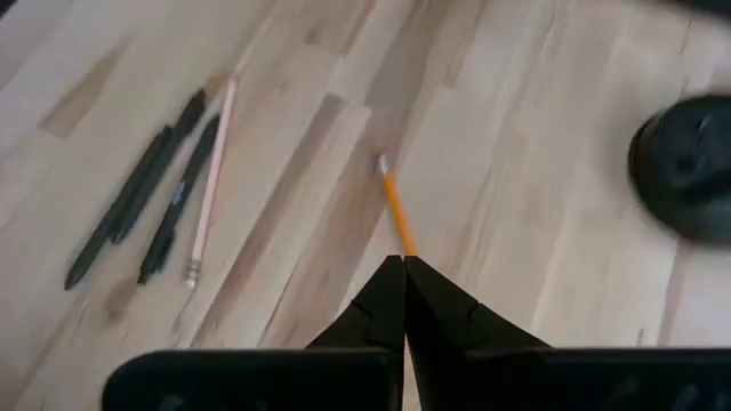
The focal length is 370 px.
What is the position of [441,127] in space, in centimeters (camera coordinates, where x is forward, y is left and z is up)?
(32.2, -6.2, 6.9)

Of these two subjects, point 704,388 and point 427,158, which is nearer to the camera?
point 704,388

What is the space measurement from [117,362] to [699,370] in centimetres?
32.9

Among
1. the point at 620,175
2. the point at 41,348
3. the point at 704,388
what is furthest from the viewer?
the point at 620,175

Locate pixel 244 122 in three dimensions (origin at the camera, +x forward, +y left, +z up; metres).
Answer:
(0.321, 0.109, 0.073)

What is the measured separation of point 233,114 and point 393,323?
0.994 feet

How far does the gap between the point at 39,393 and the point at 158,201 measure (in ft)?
0.503

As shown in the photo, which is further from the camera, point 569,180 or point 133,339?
point 569,180

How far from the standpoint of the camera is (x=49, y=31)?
34.8 centimetres

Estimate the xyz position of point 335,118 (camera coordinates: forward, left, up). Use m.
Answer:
(0.323, 0.031, 0.077)

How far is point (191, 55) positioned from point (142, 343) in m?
0.250

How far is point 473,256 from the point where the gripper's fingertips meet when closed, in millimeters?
199

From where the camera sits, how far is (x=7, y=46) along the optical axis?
13.47 inches

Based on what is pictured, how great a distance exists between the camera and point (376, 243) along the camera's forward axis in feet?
0.970

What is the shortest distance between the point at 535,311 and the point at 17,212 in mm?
418

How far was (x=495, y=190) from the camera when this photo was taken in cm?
30.7

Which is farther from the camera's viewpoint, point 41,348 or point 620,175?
point 620,175

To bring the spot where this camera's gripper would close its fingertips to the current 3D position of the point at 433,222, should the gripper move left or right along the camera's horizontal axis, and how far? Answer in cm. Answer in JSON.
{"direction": "right", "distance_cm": 4.0}

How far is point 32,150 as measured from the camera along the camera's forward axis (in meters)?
0.312

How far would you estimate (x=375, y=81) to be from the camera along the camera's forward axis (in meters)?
0.333

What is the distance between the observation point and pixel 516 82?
0.335 meters

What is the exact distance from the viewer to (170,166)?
30.7 centimetres

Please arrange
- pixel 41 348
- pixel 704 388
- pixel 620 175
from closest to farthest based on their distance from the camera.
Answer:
pixel 704 388 < pixel 41 348 < pixel 620 175

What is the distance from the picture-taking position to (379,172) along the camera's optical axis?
0.311 metres

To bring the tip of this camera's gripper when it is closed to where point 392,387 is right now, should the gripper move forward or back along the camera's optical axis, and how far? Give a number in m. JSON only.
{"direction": "back", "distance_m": 0.073}

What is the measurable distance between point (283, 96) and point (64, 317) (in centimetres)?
24.2

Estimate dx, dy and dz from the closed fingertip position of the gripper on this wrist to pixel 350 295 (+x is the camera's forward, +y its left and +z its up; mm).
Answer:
(173, 26, -49)
